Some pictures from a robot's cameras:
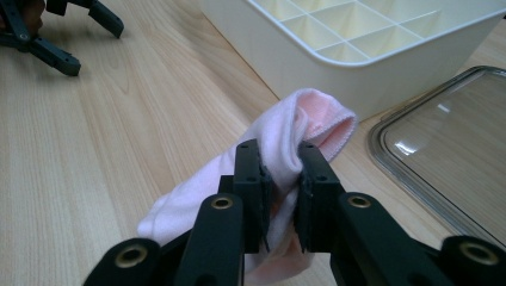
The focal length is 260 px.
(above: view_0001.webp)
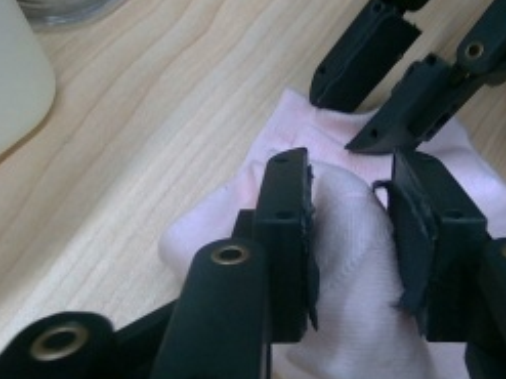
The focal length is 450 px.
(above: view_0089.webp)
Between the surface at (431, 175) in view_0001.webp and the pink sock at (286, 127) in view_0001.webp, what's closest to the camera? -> the pink sock at (286, 127) in view_0001.webp
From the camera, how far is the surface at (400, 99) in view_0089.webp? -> about 0.130m
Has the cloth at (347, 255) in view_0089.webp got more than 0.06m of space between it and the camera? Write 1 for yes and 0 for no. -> 1
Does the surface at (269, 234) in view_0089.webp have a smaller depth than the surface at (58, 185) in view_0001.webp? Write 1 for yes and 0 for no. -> 1
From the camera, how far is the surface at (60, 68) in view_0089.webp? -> about 0.190m
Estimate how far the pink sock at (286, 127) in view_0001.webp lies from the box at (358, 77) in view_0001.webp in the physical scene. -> about 0.100m
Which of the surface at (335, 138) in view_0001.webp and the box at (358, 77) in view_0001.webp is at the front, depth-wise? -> the surface at (335, 138) in view_0001.webp
